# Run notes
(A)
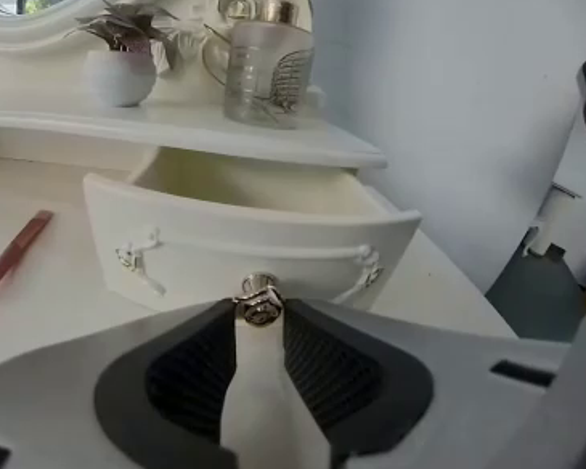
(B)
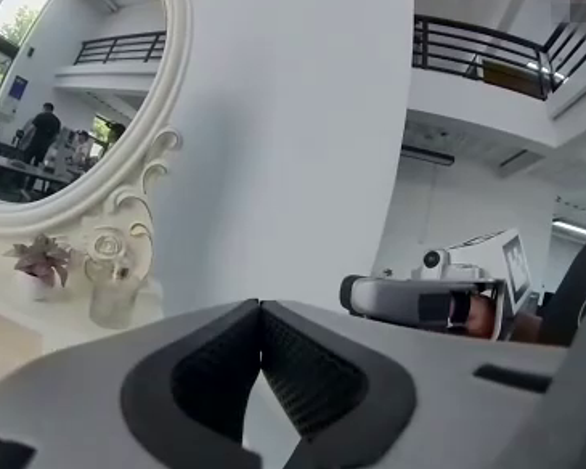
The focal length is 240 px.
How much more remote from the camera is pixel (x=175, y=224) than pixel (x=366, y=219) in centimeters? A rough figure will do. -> ~11 cm
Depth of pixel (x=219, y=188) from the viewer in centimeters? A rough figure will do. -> ~67 cm
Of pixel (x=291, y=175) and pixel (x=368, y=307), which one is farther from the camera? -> pixel (x=291, y=175)
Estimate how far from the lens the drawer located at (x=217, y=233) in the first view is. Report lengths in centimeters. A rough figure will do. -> ~10 cm
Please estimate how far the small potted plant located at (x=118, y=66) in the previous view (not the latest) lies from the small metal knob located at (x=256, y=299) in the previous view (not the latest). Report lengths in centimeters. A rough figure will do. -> ~18 cm
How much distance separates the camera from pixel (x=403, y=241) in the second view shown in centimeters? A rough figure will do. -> ~326 cm
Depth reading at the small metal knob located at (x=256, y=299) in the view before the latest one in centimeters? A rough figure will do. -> ~12 cm
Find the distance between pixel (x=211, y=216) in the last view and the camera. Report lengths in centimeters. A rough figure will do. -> ~68 cm
